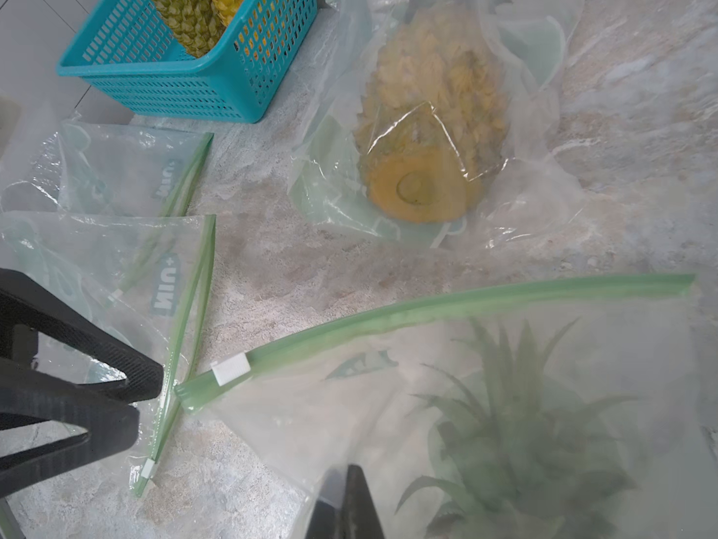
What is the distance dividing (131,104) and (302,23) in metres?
0.290

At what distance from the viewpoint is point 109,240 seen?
1.241 ft

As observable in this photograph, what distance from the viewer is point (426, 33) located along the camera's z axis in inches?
9.42

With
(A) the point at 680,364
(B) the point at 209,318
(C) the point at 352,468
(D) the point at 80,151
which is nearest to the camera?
(C) the point at 352,468

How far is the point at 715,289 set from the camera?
8.87 inches

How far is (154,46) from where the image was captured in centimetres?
56.8

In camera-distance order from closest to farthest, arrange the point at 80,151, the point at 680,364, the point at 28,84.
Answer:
the point at 680,364 → the point at 80,151 → the point at 28,84

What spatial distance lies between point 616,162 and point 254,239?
1.115ft

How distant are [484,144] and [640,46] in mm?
214

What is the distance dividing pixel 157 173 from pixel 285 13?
255 millimetres

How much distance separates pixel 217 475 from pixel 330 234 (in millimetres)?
234

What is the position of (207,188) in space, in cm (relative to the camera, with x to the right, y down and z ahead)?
(-20.1, -9.7, 43.2)

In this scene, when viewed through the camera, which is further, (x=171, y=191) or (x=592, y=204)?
(x=171, y=191)

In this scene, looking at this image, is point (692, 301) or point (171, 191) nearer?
point (692, 301)

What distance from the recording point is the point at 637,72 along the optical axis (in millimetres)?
306

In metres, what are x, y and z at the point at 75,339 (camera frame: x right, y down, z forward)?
(-0.124, 0.028, 0.135)

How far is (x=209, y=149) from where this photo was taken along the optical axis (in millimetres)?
462

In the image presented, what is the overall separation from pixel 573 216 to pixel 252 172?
34.4cm

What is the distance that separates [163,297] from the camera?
35.5 centimetres

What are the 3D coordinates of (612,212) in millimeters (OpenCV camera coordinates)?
(191, -39, 264)

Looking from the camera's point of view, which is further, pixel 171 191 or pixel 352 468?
pixel 171 191

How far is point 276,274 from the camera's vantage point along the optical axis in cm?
34.2

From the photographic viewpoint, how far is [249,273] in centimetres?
35.5
